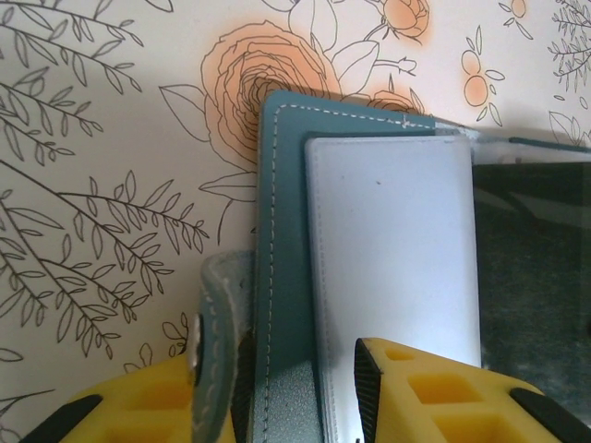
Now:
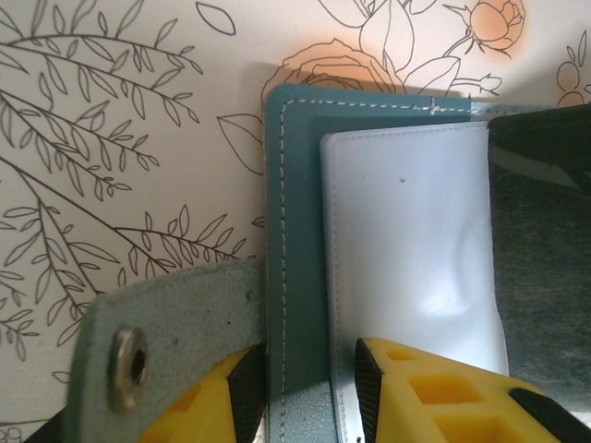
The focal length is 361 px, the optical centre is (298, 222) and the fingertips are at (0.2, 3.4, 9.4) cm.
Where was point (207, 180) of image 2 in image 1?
[152, 146]
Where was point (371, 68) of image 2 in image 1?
[301, 48]
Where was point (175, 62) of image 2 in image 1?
[116, 34]
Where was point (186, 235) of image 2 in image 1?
[133, 201]
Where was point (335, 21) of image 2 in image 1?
[265, 5]
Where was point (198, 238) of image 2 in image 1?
[145, 203]
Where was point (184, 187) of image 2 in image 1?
[129, 153]
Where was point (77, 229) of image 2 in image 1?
[16, 194]
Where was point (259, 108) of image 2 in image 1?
[199, 81]
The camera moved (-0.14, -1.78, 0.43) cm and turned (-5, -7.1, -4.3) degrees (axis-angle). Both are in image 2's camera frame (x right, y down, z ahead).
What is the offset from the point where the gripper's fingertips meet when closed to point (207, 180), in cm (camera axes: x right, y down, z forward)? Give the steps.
Match in image 1: (152, 146)
Lens distortion: small
Without the rotation = (152, 146) rotated by (5, 7.1, 4.3) degrees = (206, 107)
Shift in y = 107 − 180 = -73 px
Pixels from centre = 107 − 222 = -115 px
Depth = (focal length × move down − pixels from centre × move ahead) ÷ shift = (361 × (-1.78) − (-115) × 0.43) ÷ (-73) = (-642.58 − (-49.45)) ÷ (-73) = -593.13 ÷ (-73) = 8.1 cm
Right of the camera = (x − centre x) × depth ÷ focal length = (207 − 298) × 8.1 ÷ 361 = -2.0 cm
Down from the camera = (y − centre y) × depth ÷ focal length = (180 − 222) × 8.1 ÷ 361 = -0.9 cm
From the fingertips = (right, down, depth) − fingertips = (-2.0, -0.9, 8.1) − (0.2, 3.4, 9.4) = (-2.2, -4.3, -1.3) cm
Is that point where the fingertips would close? no
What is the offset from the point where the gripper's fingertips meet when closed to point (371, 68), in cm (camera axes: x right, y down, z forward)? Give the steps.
Match in image 1: (301, 48)
Lens distortion: small
Without the rotation = (301, 48) rotated by (5, 7.1, 4.3) degrees = (362, 8)
Shift in y = 8 − 68 = -60 px
Pixels from centre = 8 − 222 = -214 px
Depth = (focal length × move down − pixels from centre × move ahead) ÷ shift = (361 × (-1.78) − (-214) × 0.43) ÷ (-60) = (-642.58 − (-92.02)) ÷ (-60) = -550.56 ÷ (-60) = 9.2 cm
Right of the camera = (x − centre x) × depth ÷ focal length = (371 − 298) × 9.2 ÷ 361 = 1.9 cm
Down from the camera = (y − centre y) × depth ÷ focal length = (68 − 222) × 9.2 ÷ 361 = -3.9 cm
From the fingertips = (right, down, depth) − fingertips = (1.9, -3.9, 9.2) − (0.2, 3.4, 9.4) = (1.7, -7.3, -0.2) cm
Is that point where the fingertips would close? no
